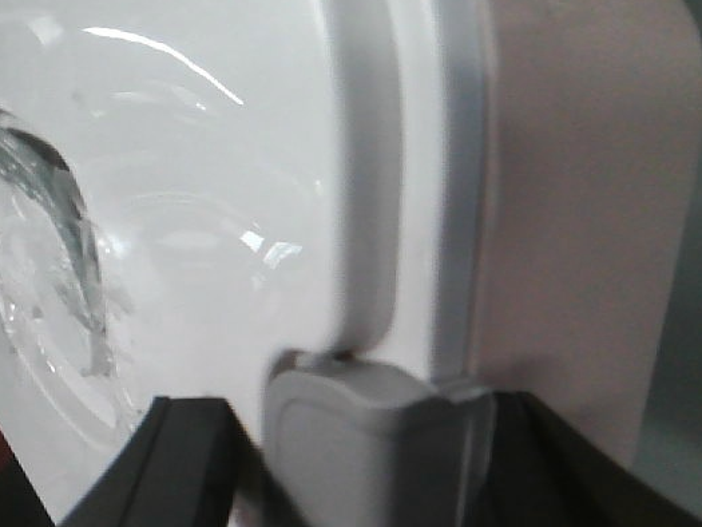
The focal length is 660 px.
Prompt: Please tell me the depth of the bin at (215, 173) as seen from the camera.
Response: 0.108 m

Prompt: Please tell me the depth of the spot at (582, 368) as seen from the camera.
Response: 0.115 m

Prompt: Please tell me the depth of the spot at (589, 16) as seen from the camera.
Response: 0.094 m

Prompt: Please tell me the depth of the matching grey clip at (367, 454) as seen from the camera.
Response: 0.088 m

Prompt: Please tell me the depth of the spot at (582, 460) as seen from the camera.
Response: 0.090 m

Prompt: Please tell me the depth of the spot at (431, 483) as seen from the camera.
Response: 0.091 m

